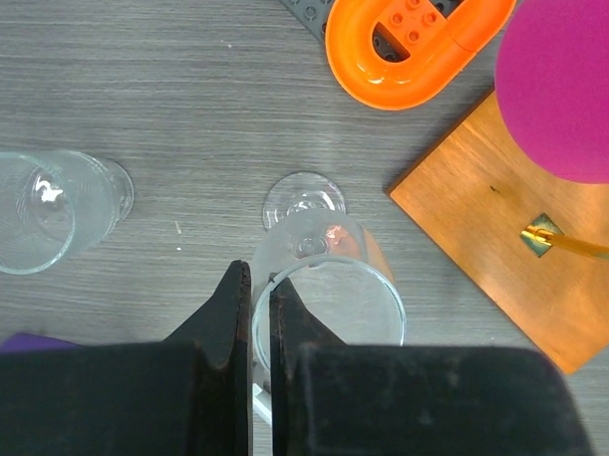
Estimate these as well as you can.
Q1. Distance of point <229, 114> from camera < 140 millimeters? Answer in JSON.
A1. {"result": false}

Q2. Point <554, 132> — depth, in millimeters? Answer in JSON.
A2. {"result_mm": 146}

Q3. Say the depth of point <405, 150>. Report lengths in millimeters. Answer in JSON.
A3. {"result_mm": 340}

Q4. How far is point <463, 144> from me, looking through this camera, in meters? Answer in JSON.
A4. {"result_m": 0.321}

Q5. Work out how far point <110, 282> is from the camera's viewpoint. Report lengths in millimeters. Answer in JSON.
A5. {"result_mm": 347}

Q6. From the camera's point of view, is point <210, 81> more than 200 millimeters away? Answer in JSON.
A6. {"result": true}

